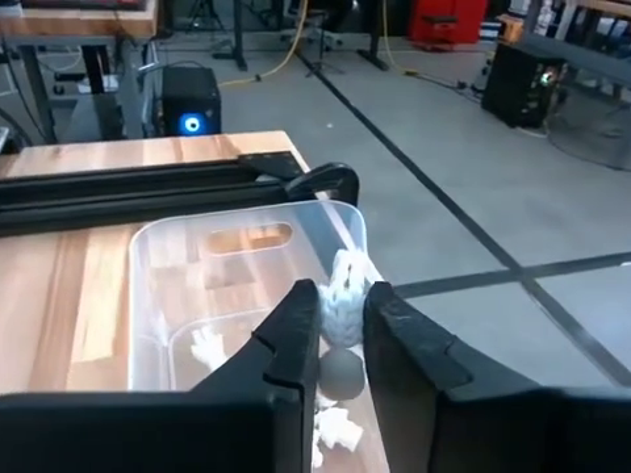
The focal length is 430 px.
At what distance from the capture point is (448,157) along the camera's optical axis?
272.3 cm

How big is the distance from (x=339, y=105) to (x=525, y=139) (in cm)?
139.0

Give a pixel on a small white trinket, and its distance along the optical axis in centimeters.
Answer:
[349,279], 10.6 centimeters

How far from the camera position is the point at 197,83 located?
1802 mm

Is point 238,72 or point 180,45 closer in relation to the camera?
point 238,72

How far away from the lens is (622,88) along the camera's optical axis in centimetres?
335.7

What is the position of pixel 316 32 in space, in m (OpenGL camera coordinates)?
(0.004, 2.154, -4.487)

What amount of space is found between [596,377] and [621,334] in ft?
0.884

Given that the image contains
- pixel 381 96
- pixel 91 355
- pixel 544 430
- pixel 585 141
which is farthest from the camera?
pixel 381 96

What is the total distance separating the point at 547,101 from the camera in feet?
10.447

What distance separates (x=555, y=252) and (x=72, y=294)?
6.624ft

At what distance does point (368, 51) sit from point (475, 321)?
12.979 feet

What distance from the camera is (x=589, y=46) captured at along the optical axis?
3108 millimetres

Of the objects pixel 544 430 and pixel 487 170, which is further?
pixel 487 170

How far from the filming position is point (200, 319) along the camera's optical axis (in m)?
0.302

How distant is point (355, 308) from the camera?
0.104 metres

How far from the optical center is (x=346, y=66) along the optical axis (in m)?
4.360

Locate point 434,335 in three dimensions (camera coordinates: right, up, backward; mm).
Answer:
(21, -18, -76)
